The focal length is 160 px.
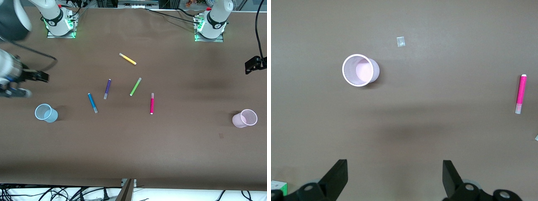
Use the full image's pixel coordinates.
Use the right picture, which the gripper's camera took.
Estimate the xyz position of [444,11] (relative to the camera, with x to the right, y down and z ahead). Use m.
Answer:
(0.119, -0.279, 0.495)

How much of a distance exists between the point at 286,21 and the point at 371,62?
1.110ft

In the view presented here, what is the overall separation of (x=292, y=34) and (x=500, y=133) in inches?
30.90

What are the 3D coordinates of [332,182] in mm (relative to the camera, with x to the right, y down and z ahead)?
(-55, 60, 120)

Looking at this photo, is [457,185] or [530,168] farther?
[530,168]

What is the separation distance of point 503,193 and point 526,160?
64.4cm

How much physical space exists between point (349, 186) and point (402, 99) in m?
0.41

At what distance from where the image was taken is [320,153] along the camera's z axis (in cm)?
61.7

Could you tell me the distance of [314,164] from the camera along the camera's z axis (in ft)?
2.06

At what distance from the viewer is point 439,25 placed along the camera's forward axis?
50.5 cm

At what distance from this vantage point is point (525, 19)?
1.609 ft

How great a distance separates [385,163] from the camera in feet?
2.02

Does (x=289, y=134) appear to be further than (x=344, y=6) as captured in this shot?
Yes

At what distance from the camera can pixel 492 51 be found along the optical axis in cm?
51.4

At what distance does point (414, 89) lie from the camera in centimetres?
55.0

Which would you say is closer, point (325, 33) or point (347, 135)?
point (325, 33)

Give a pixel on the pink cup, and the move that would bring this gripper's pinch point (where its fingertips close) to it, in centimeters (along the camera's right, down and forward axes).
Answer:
(359, 70), offset (-14.4, -16.8, 37.5)

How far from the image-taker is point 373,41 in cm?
52.3
